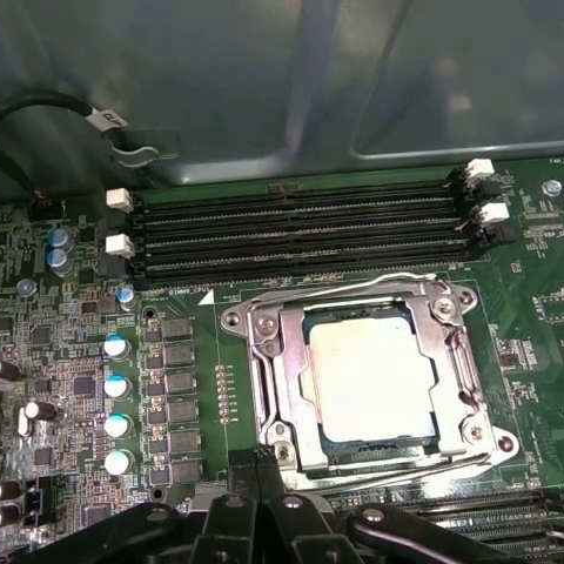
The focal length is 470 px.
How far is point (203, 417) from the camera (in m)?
0.172
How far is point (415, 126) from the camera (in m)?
0.184
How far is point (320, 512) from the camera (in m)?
0.103
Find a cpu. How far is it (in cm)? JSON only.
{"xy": [373, 378], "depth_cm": 16.8}
